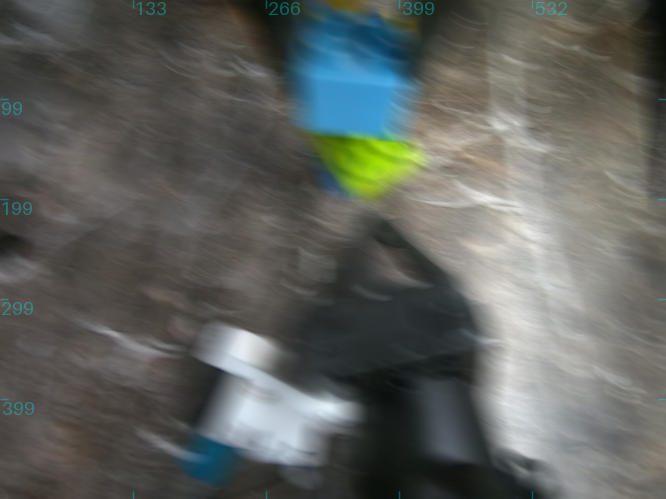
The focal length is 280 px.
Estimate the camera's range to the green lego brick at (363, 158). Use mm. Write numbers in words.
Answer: one hundred thirteen millimetres
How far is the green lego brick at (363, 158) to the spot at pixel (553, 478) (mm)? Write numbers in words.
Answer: two hundred eight millimetres
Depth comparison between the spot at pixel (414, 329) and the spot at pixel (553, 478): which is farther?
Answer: the spot at pixel (553, 478)
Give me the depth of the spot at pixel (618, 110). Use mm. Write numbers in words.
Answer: two hundred three millimetres
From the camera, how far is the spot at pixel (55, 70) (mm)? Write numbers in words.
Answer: three hundred twelve millimetres
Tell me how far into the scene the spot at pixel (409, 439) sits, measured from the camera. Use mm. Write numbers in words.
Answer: ninety-four millimetres
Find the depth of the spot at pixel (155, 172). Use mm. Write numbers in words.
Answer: two hundred sixty-one millimetres
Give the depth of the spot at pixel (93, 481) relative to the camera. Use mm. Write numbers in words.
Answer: two hundred seven millimetres
